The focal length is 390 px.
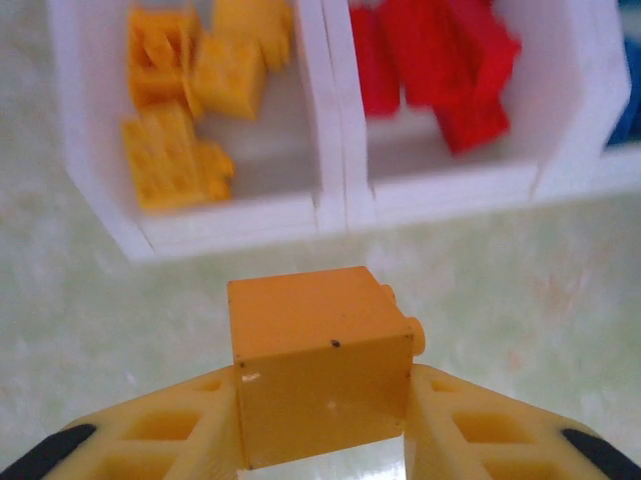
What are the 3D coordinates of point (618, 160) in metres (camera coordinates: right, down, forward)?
(0.160, -0.043, 0.210)

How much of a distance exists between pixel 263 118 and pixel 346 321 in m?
0.19

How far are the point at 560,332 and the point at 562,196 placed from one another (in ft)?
0.29

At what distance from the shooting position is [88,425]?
0.210 ft

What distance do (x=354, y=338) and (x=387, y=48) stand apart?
0.19 meters

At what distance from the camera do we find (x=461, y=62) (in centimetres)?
21.0

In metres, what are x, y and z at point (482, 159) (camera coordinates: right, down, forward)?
(0.103, -0.051, 0.250)

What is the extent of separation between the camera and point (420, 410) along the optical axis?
0.237 ft

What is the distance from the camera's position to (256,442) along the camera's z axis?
8.4 centimetres

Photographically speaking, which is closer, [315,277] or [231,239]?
[315,277]

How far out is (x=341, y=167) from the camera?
0.609ft

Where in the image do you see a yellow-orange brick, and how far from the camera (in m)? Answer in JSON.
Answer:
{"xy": [321, 340], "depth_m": 0.081}

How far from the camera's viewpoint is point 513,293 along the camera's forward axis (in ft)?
0.82

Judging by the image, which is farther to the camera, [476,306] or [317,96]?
[476,306]

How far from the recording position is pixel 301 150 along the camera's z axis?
0.814 ft

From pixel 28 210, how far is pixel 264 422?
9.58 inches

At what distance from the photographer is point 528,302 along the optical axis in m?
0.25
